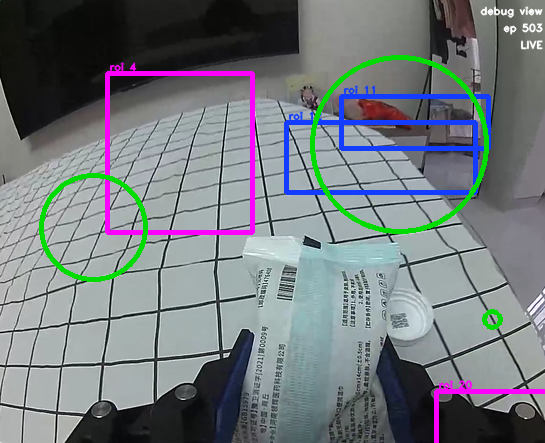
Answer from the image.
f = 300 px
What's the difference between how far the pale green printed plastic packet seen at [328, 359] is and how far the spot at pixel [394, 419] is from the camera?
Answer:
1.0 inches
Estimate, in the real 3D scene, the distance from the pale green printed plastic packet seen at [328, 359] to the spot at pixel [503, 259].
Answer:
55.9 inches
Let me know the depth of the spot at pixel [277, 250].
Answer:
5.2 inches
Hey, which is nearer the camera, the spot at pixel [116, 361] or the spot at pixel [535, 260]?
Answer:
the spot at pixel [116, 361]
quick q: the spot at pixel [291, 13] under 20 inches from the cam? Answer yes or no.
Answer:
no
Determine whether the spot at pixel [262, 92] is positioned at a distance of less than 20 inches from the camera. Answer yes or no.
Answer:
no
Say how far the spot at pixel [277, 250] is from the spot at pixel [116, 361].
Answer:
5.7 inches
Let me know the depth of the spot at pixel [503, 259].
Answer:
41.2 inches
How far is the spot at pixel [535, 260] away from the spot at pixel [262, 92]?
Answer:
60.4 inches
